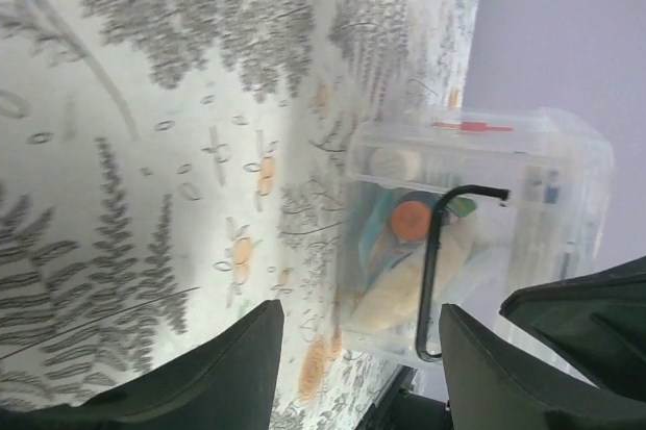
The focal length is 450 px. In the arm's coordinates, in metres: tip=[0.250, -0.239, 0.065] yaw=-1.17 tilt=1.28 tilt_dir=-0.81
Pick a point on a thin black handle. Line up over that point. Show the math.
Thin black handle: at (466, 190)
Where the gripper would land: (210, 281)
Offset right in the image: about 0.117 m
Offset up in the image: about 0.002 m
Image right, in the arm's axes = (cos(yaw), sin(yaw)) = (cos(-1.17), sin(-1.17)) = (0.390, -0.921)
Image up, in the arm's axes = (-sin(yaw), cos(yaw)) = (0.921, 0.390)
Move = offset right * image right + offset up * image up = 0.117 * (0.390, -0.921) + 0.002 * (0.921, 0.390) = (0.047, -0.107) m
New position = tip + move = (0.250, -0.239) + (0.047, -0.107) = (0.297, -0.346) m
Distance to move = sqrt(0.047^2 + (-0.107)^2) = 0.117 m
Lined up before the move (within 0.02 m)? 0.117 >= 0.02, so no
